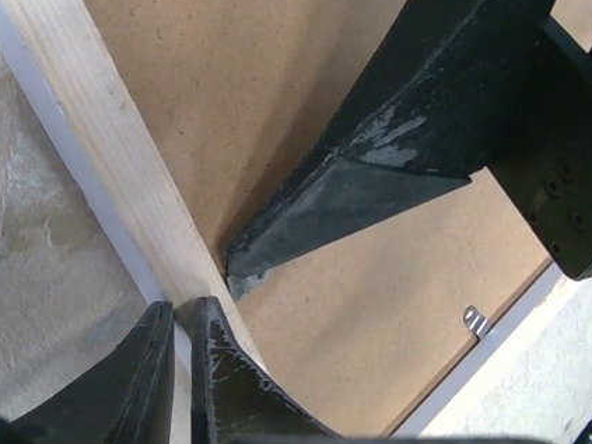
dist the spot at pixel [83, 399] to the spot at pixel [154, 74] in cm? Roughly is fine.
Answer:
About 8cm.
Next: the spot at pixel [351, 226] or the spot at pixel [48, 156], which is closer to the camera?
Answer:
The spot at pixel [48, 156].
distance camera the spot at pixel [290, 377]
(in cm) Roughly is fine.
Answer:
About 19cm.
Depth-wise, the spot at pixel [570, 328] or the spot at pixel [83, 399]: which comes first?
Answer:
The spot at pixel [83, 399].
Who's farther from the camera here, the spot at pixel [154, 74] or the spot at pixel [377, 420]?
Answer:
The spot at pixel [377, 420].
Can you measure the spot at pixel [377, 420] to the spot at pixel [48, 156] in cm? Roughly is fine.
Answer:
About 15cm.
